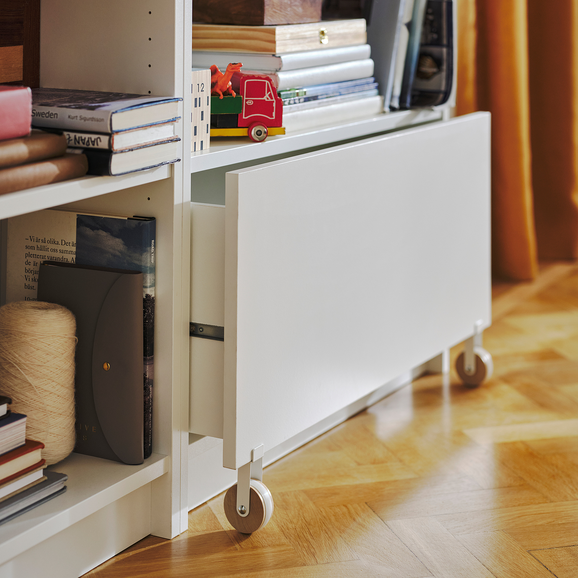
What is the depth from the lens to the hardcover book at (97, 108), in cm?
209.8
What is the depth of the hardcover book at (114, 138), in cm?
208.7
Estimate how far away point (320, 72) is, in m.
2.440
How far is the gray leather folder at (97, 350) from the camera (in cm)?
220.1
